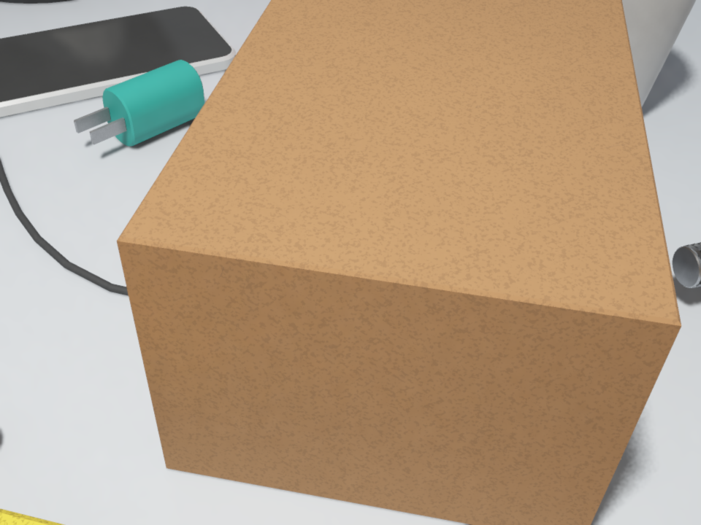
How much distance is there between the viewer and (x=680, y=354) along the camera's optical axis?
0.908 feet

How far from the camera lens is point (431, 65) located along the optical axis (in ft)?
0.785

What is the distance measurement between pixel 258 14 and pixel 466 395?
0.349 m

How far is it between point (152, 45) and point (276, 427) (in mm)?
280

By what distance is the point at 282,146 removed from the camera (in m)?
0.204

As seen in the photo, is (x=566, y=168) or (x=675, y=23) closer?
(x=566, y=168)

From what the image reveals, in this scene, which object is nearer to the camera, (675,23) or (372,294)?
(372,294)

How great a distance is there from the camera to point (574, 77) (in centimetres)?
23.7

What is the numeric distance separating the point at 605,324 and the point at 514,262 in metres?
0.023

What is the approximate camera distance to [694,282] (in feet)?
0.915

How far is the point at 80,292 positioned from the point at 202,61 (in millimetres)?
169

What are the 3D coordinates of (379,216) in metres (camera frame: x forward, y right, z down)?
(0.183, 0.007, -0.011)

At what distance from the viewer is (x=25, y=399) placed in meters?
0.253

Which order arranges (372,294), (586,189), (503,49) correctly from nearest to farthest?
(372,294)
(586,189)
(503,49)

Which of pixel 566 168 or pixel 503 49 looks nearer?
pixel 566 168

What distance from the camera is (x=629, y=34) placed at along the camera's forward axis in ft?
1.115

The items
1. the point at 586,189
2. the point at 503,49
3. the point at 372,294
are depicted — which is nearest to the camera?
the point at 372,294

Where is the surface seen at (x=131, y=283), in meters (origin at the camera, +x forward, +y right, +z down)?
(0.183, -0.051, 0.005)

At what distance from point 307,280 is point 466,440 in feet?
0.207

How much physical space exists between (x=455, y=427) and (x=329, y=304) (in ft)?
0.161

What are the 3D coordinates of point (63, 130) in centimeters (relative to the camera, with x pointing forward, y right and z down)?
(37.1, -13.7, -6.3)

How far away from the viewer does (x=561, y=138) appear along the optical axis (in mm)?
211

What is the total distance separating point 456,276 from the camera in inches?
6.62
